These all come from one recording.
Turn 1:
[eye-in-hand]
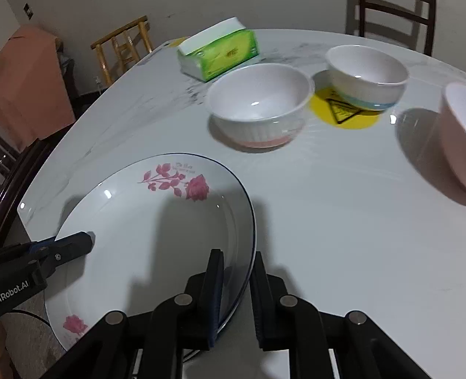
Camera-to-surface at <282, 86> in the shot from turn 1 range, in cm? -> About 25.3 cm.
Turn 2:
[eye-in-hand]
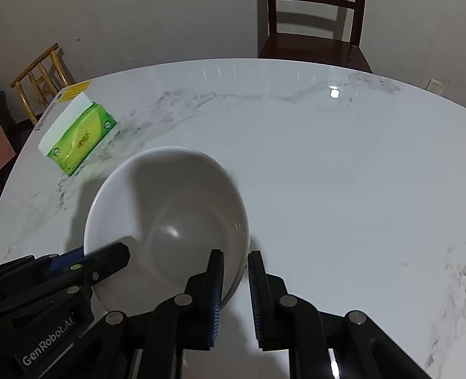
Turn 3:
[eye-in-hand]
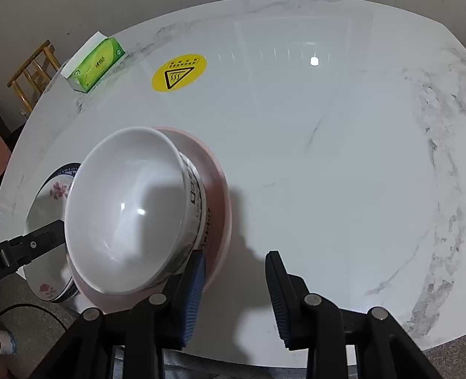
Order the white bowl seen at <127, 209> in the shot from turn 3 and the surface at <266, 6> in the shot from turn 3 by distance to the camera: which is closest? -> The white bowl seen at <127, 209> in the shot from turn 3 is closer to the camera.
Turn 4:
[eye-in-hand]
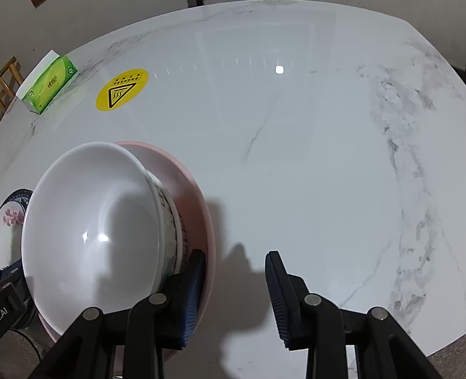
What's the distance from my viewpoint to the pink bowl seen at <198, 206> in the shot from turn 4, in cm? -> Estimated at 12.9 cm.
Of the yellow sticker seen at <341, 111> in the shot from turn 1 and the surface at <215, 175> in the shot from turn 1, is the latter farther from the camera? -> No
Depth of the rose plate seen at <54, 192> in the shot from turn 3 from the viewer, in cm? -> About 25.7 cm.
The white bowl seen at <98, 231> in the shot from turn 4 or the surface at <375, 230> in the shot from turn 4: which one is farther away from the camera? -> The surface at <375, 230> in the shot from turn 4, it's more distant.
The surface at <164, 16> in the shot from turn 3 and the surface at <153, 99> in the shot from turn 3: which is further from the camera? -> Looks like the surface at <164, 16> in the shot from turn 3.
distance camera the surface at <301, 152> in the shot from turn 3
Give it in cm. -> The camera is 22.7 cm from the surface at <301, 152> in the shot from turn 3.
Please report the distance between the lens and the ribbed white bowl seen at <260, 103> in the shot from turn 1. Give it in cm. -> I'd say 27.7 cm.
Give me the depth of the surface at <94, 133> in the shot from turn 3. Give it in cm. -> Estimated at 32.2 cm.
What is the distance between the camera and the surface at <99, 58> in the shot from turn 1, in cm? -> The surface at <99, 58> in the shot from turn 1 sits about 106.6 cm away.
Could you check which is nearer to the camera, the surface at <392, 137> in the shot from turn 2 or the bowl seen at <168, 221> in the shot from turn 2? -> The bowl seen at <168, 221> in the shot from turn 2 is closer to the camera.
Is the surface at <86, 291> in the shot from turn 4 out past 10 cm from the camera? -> Yes
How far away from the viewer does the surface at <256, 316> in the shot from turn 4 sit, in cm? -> 15.8 cm or so.
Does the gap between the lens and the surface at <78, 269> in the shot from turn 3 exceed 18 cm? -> No
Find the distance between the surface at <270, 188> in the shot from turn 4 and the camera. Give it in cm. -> I'd estimate 20.2 cm.
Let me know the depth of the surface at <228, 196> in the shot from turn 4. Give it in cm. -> 20.4 cm, roughly.
